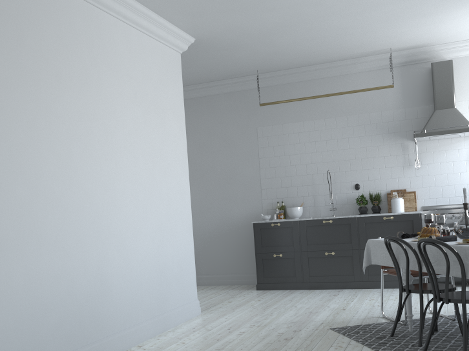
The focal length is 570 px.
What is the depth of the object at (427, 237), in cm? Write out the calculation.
Endpoints: (417, 237), (440, 235)
Actual span ≈ 21.4 cm
Span in pixels = √((440 − 417)² + (237 − 235)²) = 23 px
Depth = focal length × actual span ÷ span in pixels = 570 × 21.4 ÷ 23 = 530.3 cm
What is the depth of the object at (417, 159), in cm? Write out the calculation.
Endpoints: (416, 142), (416, 169)
Actual span ≈ 38.9 cm
Span in pixels = 169 − 142 = 27 px
Depth = focal length × actual span ÷ span in pixels = 570 × 38.9 ÷ 27 = 821.2 cm
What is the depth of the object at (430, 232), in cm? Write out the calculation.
Endpoints: (418, 234), (440, 233)
Actual span ≈ 19.6 cm
Span in pixels = √((440 − 418)² + (234 − 233)²) = 22 px
Depth = focal length × actual span ÷ span in pixels = 570 × 19.6 ÷ 22 = 507.8 cm
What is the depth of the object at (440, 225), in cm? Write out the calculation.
Endpoints: (440, 214), (440, 235)
Actual span ≈ 18.3 cm
Span in pixels = 235 − 214 = 21 px
Depth = focal length × actual span ÷ span in pixels = 570 × 18.3 ÷ 21 = 496.7 cm
